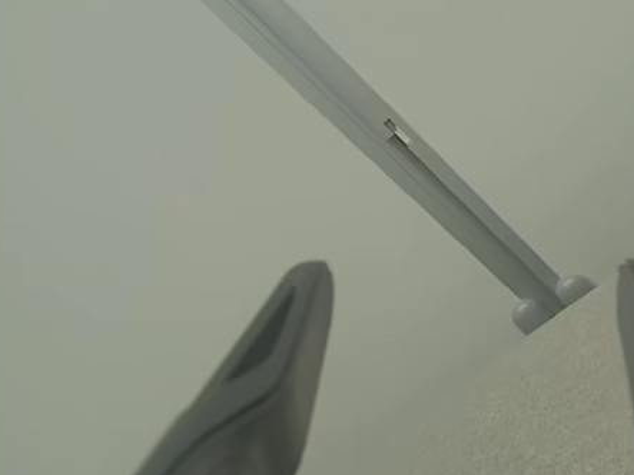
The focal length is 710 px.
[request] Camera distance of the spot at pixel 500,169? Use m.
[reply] The depth is 0.716 meters.
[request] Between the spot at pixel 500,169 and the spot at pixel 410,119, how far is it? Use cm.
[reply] It's about 10.7 centimeters.
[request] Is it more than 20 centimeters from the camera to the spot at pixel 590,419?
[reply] Yep
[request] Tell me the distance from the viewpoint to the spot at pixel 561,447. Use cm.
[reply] Depth: 33.7 centimeters.
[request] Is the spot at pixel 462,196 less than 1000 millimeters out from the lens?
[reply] Yep
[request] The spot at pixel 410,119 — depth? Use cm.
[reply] 71.5 centimeters, roughly.
